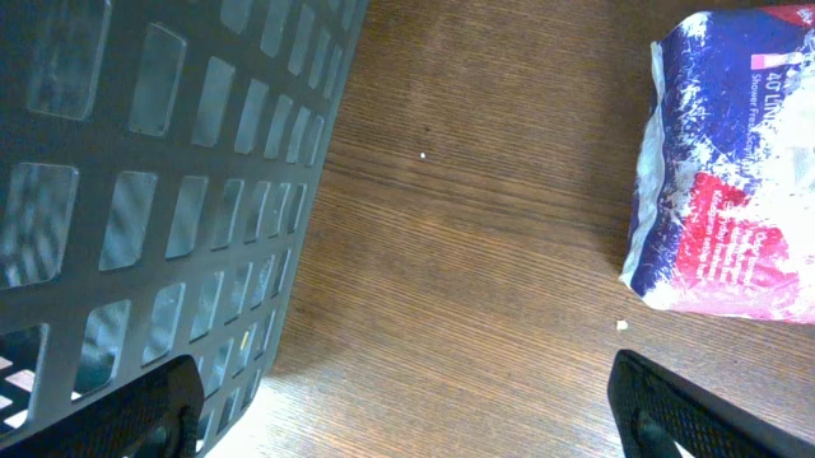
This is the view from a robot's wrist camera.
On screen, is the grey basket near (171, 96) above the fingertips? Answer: yes
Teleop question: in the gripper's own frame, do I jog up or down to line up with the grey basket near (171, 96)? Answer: up
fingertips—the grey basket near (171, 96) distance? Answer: 3.8 in
